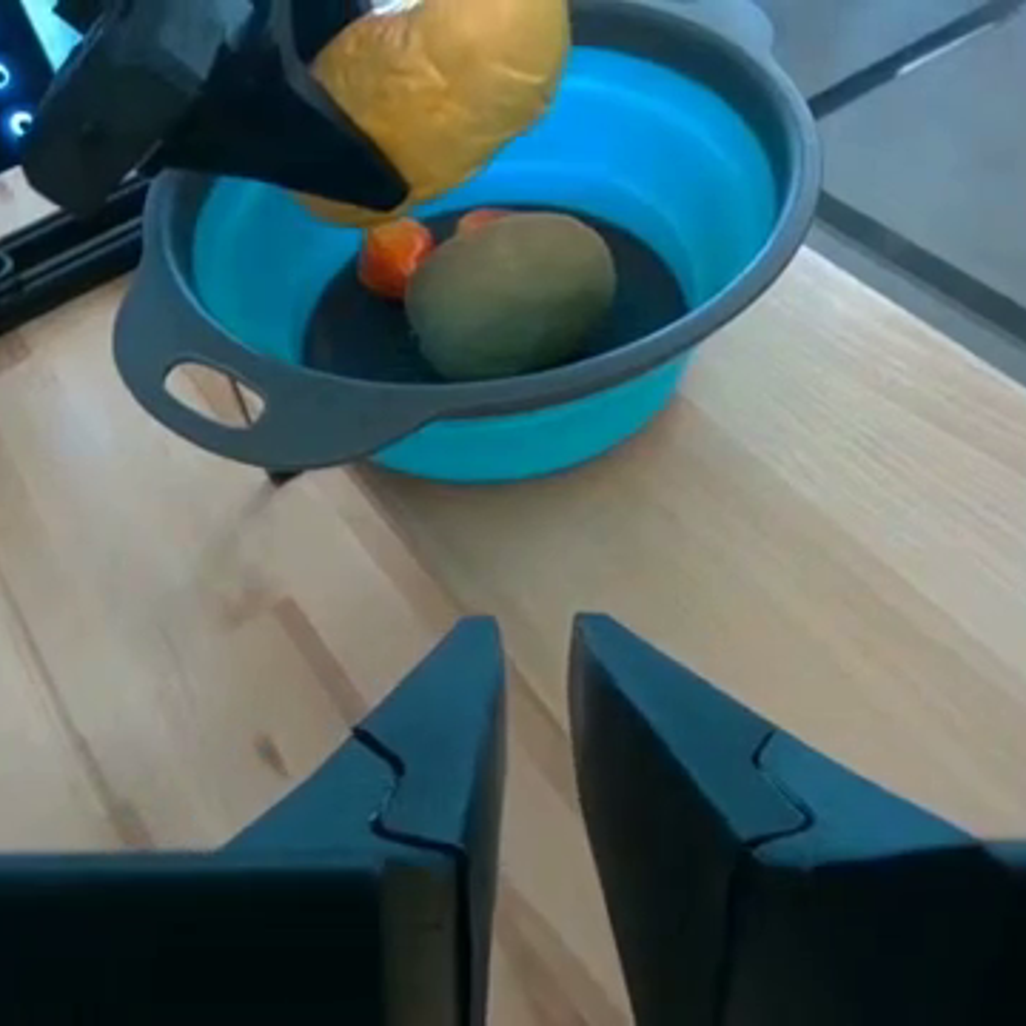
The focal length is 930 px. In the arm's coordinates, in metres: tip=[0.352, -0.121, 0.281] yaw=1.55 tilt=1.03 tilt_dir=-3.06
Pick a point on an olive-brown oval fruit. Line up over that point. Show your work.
Olive-brown oval fruit: at (514, 292)
Going straight down, the gripper lands: below the image
Gap right in the image ≈ -0.011 m
Gap up in the image ≈ 0.177 m
Image right, in the arm's axes = (cos(yaw), sin(yaw)) = (cos(1.55), sin(1.55)) = (0.021, 1.000)
Image up, in the arm's axes = (-sin(yaw), cos(yaw)) = (-1.000, 0.021)
Move = gap right × image right + gap up × image up = -0.011 × (0.021, 1.000) + 0.177 × (-1.000, 0.021) = (-0.177, -0.007) m
New position = tip + move = (0.352, -0.121) + (-0.177, -0.007) = (0.175, -0.128) m
Distance to move = √((-0.177)² + (-0.007)²) = 0.177 m
Lined up before the move (within 0.02 m)? 0.177 ≥ 0.02, so no
